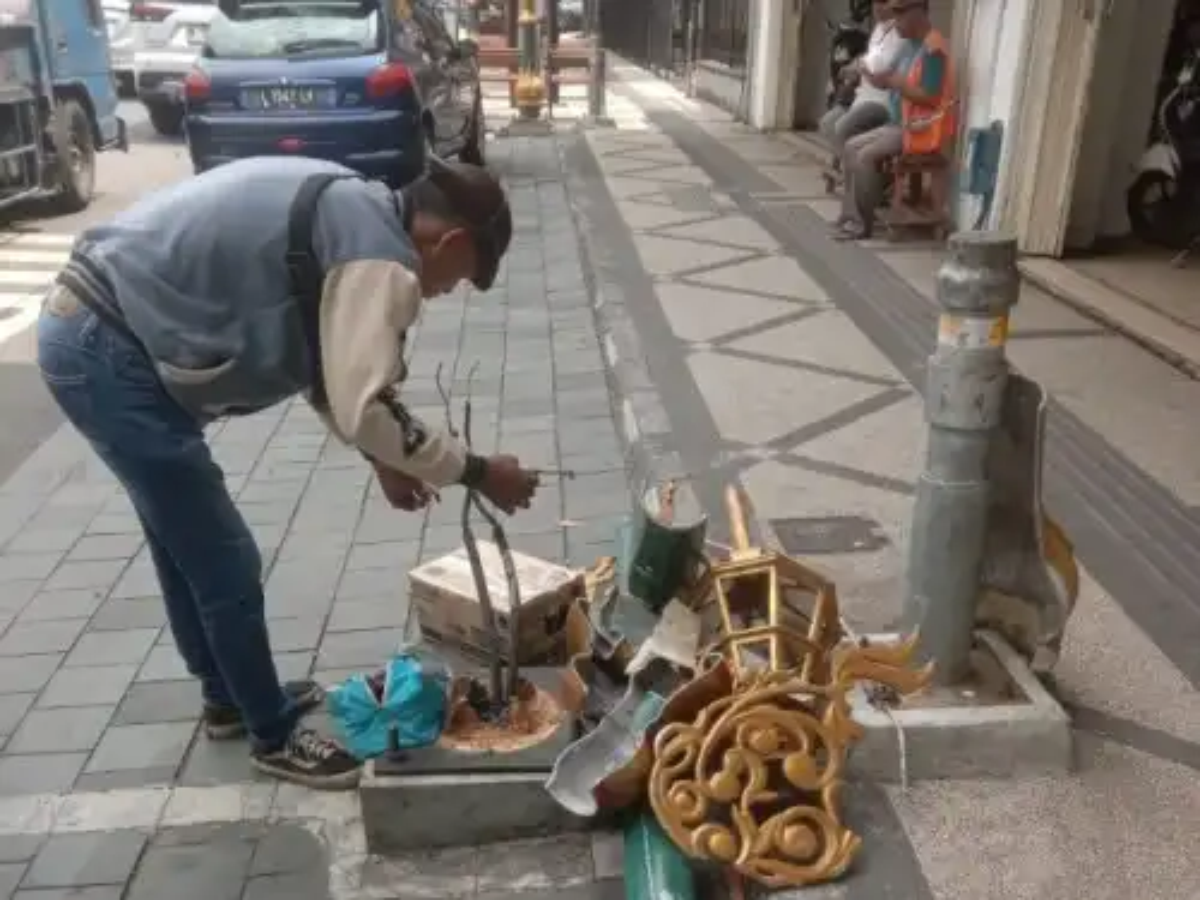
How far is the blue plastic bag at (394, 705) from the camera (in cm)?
252.5
